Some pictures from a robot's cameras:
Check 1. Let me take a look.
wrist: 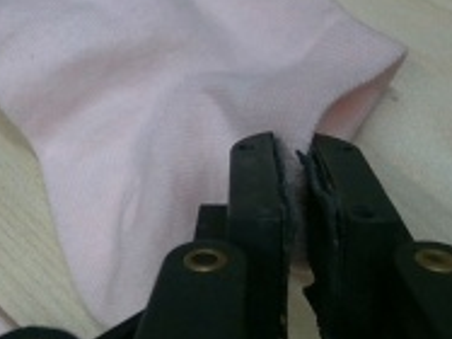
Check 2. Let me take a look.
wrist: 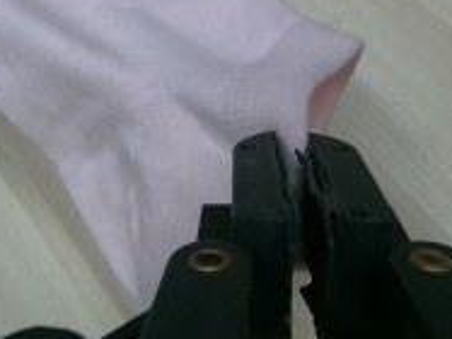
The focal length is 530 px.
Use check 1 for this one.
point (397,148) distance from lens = 12.7 cm.
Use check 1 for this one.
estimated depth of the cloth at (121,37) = 11.6 cm.
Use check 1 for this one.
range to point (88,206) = 10.8 cm.
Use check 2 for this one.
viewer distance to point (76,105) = 12.3 cm.
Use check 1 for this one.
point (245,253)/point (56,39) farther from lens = Point (56,39).
